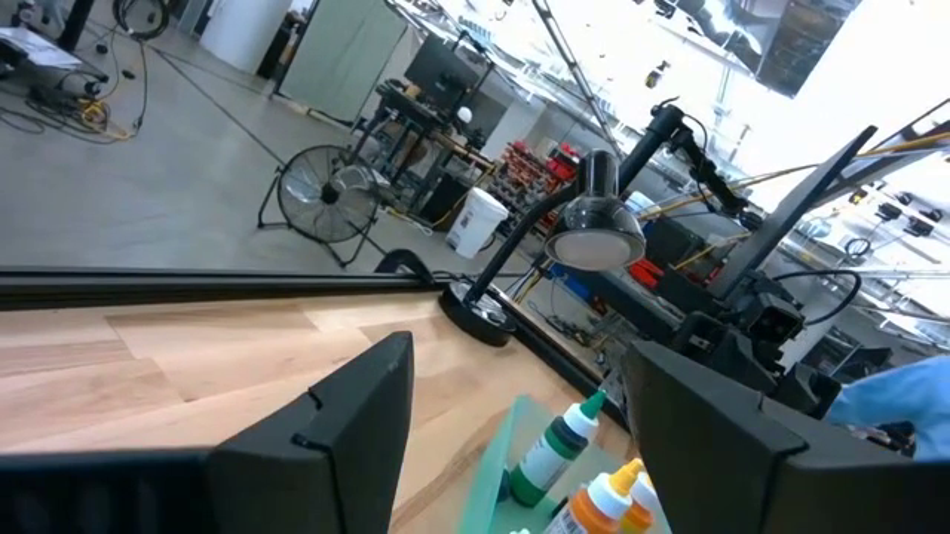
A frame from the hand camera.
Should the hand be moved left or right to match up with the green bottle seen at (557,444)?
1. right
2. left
1. right

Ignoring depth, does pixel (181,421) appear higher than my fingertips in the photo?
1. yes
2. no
2. no

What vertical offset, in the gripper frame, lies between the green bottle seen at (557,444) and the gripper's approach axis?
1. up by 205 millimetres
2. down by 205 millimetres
2. down by 205 millimetres

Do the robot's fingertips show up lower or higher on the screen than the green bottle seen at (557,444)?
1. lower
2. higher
2. higher

